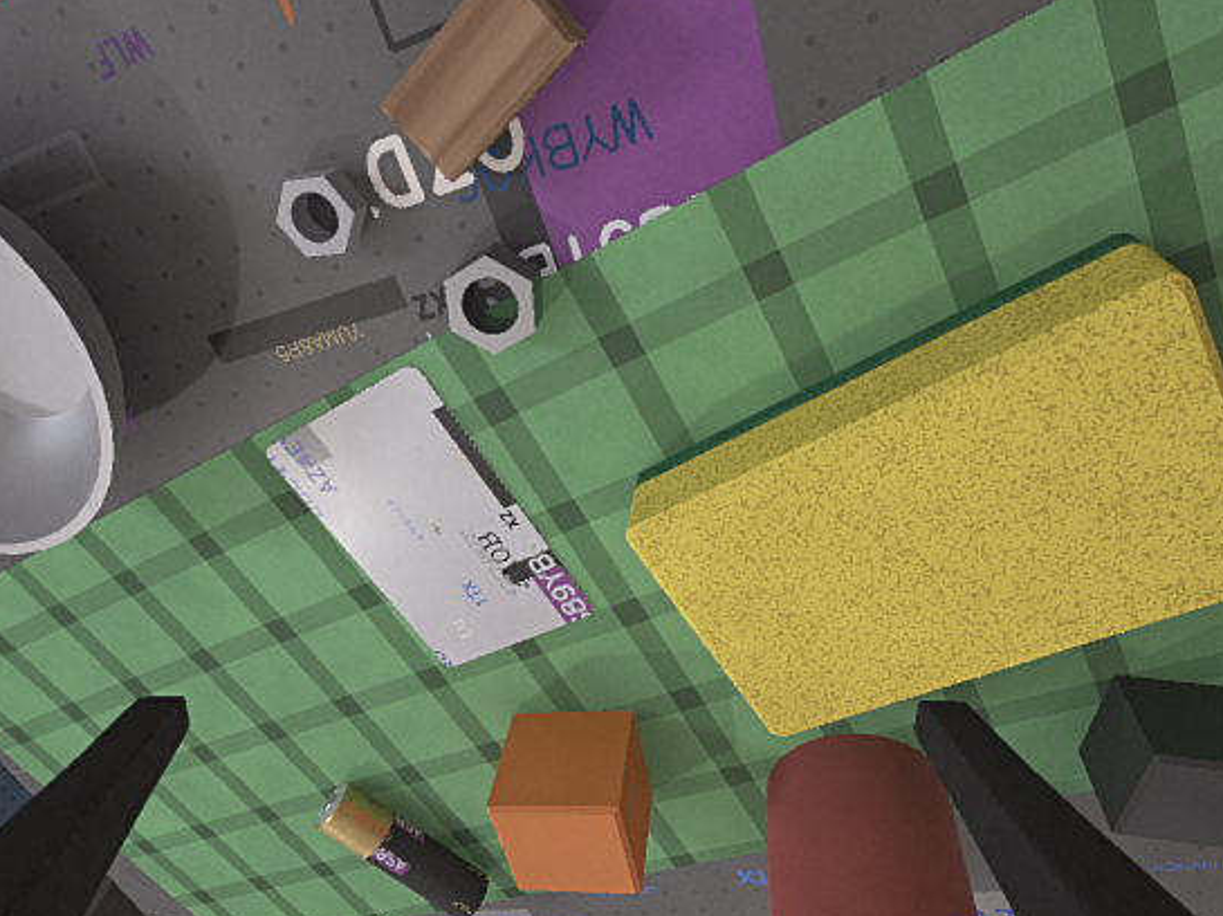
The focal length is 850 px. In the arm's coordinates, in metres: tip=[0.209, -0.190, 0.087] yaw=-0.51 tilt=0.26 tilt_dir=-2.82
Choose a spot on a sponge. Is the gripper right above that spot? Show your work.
Sponge: at (968, 497)
Spot straight below the gripper: (637, 364)
Gap right in the picture ≈ 0.070 m
Gap up in the picture ≈ -0.010 m
Picture right, in the arm's axes = (cos(yaw), sin(yaw)) = (cos(-0.51), sin(-0.51)) = (0.873, -0.488)
Picture up, in the arm's axes = (-sin(yaw), cos(yaw)) = (0.488, 0.873)
Move = gap right · picture right + gap up · picture up = 0.070 · (0.873, -0.488) + (-0.010) · (0.488, 0.873) = (0.056, -0.043) m
Goal = tip + move = (0.209, -0.190) + (0.056, -0.043) = (0.265, -0.233) m
Distance to move = √(0.056² + (-0.043)²) = 0.071 m
Lined up (within 0.02 m)? 0.071 ≥ 0.02, so no
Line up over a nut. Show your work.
Nut: at (483, 322)
Spot straight below the gripper: (637, 364)
Gap right in the picture ≈ -0.035 m
Gap up in the picture ≈ 0.010 m
Picture right, in the arm's axes = (cos(yaw), sin(yaw)) = (cos(-0.51), sin(-0.51)) = (0.873, -0.488)
Picture up, in the arm's axes = (-sin(yaw), cos(yaw)) = (0.488, 0.873)
Move = gap right · picture right + gap up · picture up = -0.035 · (0.873, -0.488) + 0.010 · (0.488, 0.873) = (-0.026, 0.026) m
Goal = tip + move = (0.209, -0.190) + (-0.026, 0.026) = (0.183, -0.164) m
Distance to move = √((-0.026)² + 0.026²) = 0.037 m
Lined up to begin with (within 0.02 m)? 0.037 ≥ 0.02, so no
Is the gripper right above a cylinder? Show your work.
Cylinder: at (871, 896)
Spot straight below the gripper: (637, 364)
Gap right in the picture ≈ 0.068 m
Gap up in the picture ≈ -0.110 m
Picture right, in the arm's axes = (cos(yaw), sin(yaw)) = (cos(-0.51), sin(-0.51)) = (0.873, -0.488)
Picture up, in the arm's axes = (-sin(yaw), cos(yaw)) = (0.488, 0.873)
Move = gap right · picture right + gap up · picture up = 0.068 · (0.873, -0.488) + (-0.110) · (0.488, 0.873) = (0.006, -0.129) m
Goal = tip + move = (0.209, -0.190) + (0.006, -0.129) = (0.215, -0.319) m
Distance to move = √(0.006² + (-0.129)²) = 0.129 m
Lined up (within 0.02 m)? 0.129 ≥ 0.02, so no
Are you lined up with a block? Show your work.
Block: at (483, 70)
Spot straight below the gripper: (637, 364)
Gap right in the picture ≈ -0.031 m
Gap up in the picture ≈ 0.062 m
Picture right, in the arm's axes = (cos(yaw), sin(yaw)) = (cos(-0.51), sin(-0.51)) = (0.873, -0.488)
Picture up, in the arm's axes = (-sin(yaw), cos(yaw)) = (0.488, 0.873)
Move = gap right · picture right + gap up · picture up = -0.031 · (0.873, -0.488) + 0.062 · (0.488, 0.873) = (0.003, 0.069) m
Goal = tip + move = (0.209, -0.190) + (0.003, 0.069) = (0.212, -0.121) m
Distance to move = √(0.003² + 0.069²) = 0.069 m
Lined up (within 0.02 m)? 0.069 ≥ 0.02, so no
